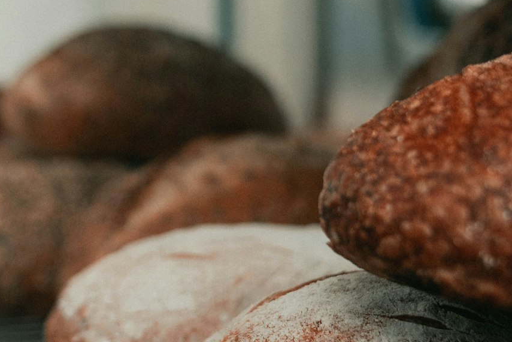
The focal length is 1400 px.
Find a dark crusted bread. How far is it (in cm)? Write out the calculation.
Pixel: (134, 94)
Opposite edges: (3, 99), (270, 92)
Size in the image = sqrt((270 - 3)**2 + (99 - 92)**2) = 267 px
True size ~ 22.4 cm
Distance = focal length * true size / size in the image = 1400 * 22.4 / 267 = 117.5 cm
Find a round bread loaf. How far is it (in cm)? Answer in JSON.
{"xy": [169, 309], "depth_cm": 82.5}
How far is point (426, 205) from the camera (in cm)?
61.9
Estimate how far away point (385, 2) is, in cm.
132.2
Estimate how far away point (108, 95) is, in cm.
116.3
